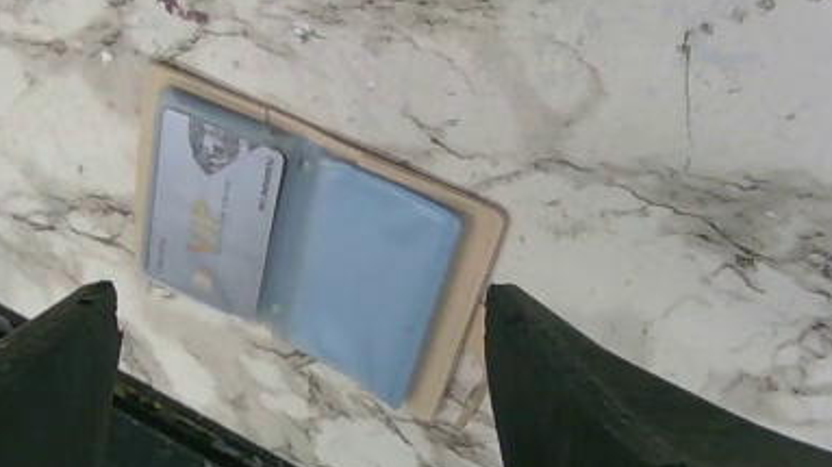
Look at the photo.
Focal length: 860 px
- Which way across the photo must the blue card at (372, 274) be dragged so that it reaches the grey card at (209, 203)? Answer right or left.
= left
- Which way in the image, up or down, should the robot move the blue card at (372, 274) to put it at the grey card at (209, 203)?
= up
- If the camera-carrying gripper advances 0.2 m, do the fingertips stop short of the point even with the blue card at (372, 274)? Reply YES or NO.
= NO
